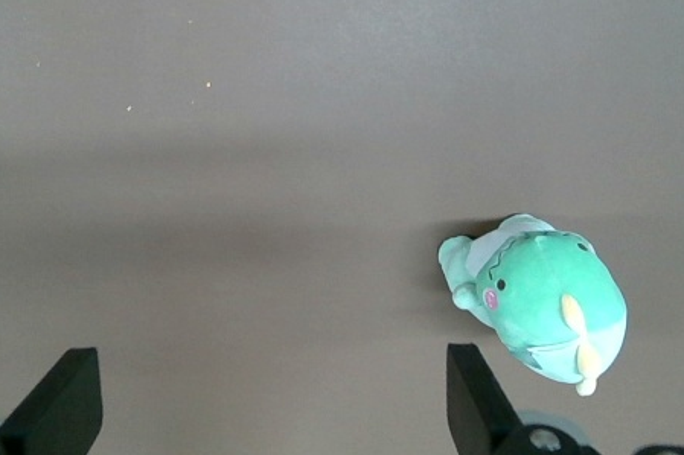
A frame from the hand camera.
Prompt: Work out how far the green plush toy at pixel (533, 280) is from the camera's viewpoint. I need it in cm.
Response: Approximately 42.4 cm.

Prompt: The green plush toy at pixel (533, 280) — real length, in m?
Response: I'd put the green plush toy at pixel (533, 280) at 0.151 m.

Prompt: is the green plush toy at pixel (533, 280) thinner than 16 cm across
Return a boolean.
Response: true

